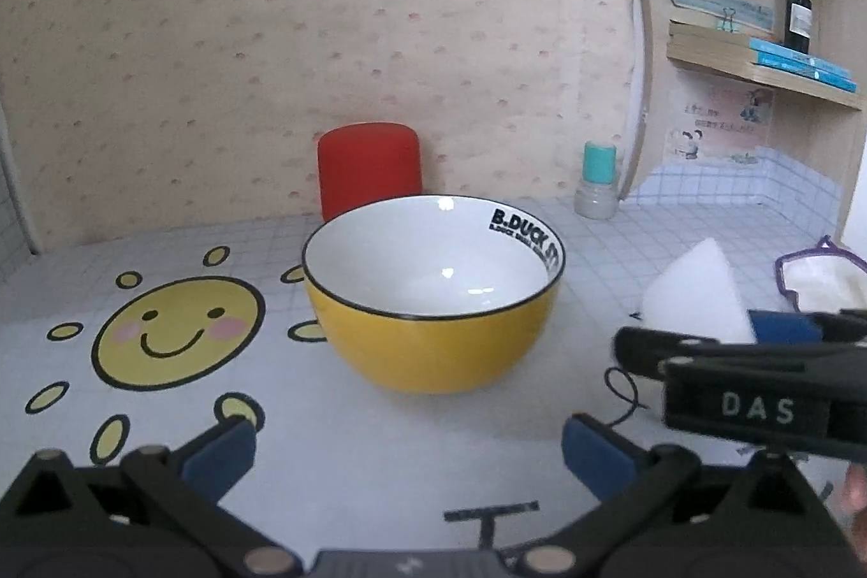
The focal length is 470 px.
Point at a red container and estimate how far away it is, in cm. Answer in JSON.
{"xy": [369, 169], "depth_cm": 31.3}
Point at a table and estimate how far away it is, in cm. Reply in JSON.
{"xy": [398, 468], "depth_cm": 18.1}
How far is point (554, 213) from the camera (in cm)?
37.7
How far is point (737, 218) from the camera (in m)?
0.363
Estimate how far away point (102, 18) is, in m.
0.277
